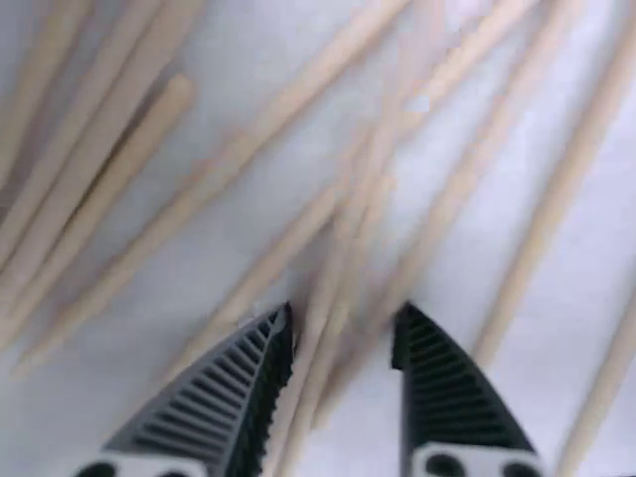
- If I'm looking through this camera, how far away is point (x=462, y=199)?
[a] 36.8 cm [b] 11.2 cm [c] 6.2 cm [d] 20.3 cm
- b
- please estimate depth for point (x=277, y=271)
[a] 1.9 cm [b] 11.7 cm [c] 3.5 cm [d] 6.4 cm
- b
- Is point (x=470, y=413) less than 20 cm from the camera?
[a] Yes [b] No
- a
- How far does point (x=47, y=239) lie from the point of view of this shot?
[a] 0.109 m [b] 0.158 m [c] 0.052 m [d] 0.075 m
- a
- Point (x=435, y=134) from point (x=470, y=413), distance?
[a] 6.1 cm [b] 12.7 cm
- a
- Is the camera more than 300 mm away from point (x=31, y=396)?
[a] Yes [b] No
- b
